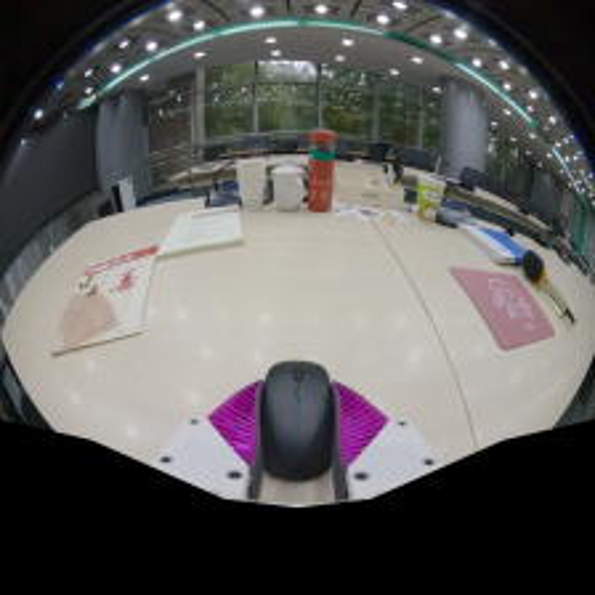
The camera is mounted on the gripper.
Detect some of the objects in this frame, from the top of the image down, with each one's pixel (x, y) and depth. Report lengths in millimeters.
- red bottle: [320, 142]; 475 mm
- white ceramic mug: [288, 179]; 523 mm

